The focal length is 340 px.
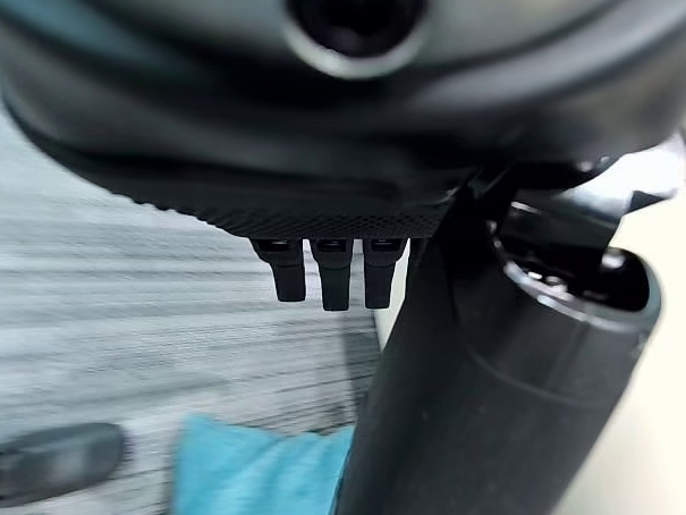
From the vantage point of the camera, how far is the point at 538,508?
0.058 m

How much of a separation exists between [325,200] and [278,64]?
0.99 inches

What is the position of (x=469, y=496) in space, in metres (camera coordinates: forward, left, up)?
(0.059, -0.023, -0.043)

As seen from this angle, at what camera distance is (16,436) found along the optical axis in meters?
0.418

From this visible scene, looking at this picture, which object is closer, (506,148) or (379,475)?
(506,148)

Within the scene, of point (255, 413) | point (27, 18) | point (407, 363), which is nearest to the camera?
point (27, 18)

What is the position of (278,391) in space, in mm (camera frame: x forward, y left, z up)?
(550, 103, -216)

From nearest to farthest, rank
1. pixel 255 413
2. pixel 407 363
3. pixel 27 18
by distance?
1. pixel 27 18
2. pixel 407 363
3. pixel 255 413

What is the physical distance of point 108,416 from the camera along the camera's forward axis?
1.502 feet

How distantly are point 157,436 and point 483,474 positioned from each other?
20.99 inches

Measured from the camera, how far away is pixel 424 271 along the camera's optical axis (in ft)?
0.210

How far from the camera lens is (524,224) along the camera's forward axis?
0.058 meters

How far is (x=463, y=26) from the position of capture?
0.041 m

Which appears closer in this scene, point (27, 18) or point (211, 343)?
point (27, 18)

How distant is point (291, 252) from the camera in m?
0.149

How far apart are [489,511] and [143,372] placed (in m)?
0.538

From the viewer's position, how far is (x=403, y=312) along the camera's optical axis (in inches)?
2.75

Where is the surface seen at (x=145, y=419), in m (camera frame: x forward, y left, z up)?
(0.471, 0.263, -0.217)

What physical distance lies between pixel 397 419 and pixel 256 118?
0.192 feet

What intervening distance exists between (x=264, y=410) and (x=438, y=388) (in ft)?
1.767

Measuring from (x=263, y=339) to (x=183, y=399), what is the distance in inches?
5.40

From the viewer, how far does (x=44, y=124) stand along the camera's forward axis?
57 mm

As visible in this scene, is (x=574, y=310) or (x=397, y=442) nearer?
(x=574, y=310)
